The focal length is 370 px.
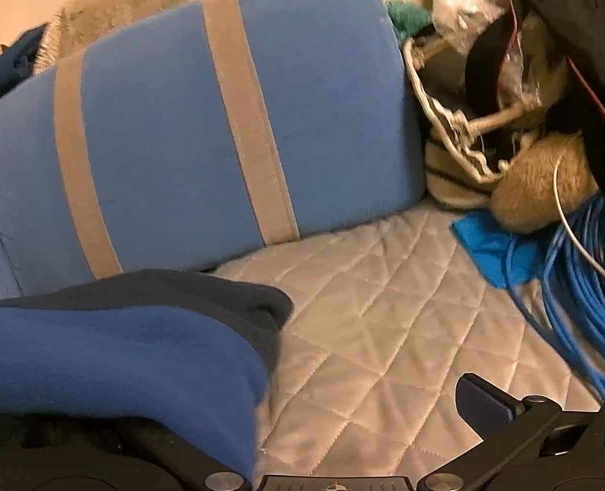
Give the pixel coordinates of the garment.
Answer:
(104, 351)

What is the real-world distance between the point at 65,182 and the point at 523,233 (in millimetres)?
487

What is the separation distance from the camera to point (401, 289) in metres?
0.315

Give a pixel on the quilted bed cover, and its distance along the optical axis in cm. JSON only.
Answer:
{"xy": [390, 326], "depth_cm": 27.9}

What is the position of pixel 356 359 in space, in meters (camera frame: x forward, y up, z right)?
(0.258, -0.082, 0.038)

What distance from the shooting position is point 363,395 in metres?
0.230

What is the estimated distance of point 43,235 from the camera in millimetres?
380

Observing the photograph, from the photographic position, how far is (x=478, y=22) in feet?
1.062

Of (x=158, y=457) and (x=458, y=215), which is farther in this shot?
(x=458, y=215)

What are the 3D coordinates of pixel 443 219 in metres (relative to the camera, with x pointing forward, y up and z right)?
(0.383, 0.030, 0.151)

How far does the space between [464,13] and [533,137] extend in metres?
0.163

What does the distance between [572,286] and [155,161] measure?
1.348 ft

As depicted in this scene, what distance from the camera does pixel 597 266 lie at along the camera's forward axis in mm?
228

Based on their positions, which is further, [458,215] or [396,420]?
[458,215]

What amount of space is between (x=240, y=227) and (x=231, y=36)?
213mm

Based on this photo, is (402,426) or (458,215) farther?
(458,215)

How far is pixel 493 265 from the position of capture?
0.308 m

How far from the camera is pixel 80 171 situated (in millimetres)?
365

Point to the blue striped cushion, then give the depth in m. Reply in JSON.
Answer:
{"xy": [219, 121], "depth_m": 0.370}

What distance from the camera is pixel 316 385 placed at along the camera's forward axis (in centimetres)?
24.5
